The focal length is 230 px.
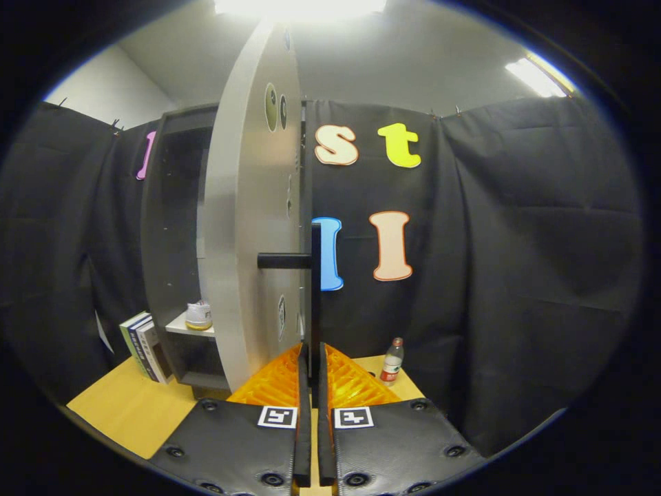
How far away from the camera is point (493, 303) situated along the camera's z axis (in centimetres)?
62.5

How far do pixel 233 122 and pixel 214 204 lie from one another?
0.048 meters

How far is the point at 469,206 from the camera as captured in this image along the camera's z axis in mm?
737

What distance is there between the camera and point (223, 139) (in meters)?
0.084

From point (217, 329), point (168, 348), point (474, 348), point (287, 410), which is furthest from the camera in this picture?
point (474, 348)

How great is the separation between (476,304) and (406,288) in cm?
29.0

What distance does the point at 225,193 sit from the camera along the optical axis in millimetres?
87

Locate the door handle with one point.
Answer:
[315,289]

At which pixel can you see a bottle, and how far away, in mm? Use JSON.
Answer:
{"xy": [392, 361], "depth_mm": 578}

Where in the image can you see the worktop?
(126, 410)

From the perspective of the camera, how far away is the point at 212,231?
3.42 inches

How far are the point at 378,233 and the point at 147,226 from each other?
710mm

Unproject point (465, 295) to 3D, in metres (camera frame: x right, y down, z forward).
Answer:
(0.543, 0.208, 0.768)

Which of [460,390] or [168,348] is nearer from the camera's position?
[168,348]

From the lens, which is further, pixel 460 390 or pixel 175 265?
pixel 460 390

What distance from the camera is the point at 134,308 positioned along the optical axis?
0.692 m

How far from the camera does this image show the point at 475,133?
64.1cm

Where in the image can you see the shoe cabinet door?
(253, 227)

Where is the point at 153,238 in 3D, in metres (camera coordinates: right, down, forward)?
(-0.407, -0.032, 0.407)

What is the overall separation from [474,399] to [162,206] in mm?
1275

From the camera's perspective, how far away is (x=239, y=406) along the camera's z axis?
0.058 metres
